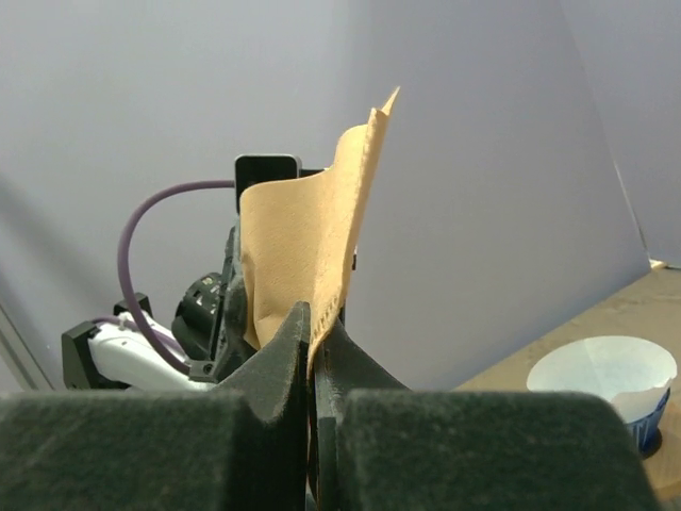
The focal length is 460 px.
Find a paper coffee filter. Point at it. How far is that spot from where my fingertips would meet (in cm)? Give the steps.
Where the fingertips would meet: pixel (311, 310), depth ~ 15.0 cm
Paper coffee filter: pixel (618, 367), depth ~ 38.3 cm
Ahead = object depth - fingertip depth = 38.3 - 15.0 = 23.3 cm
Right of the fingertips ~ 25.5 cm
Down from the fingertips ~ 7.2 cm
Total distance = sqrt(ahead**2 + right**2 + down**2) = sqrt(23.3**2 + 25.5**2 + 7.2**2) = 35.3 cm
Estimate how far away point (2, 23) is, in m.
0.64
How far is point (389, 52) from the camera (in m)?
0.74
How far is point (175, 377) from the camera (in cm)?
40.6
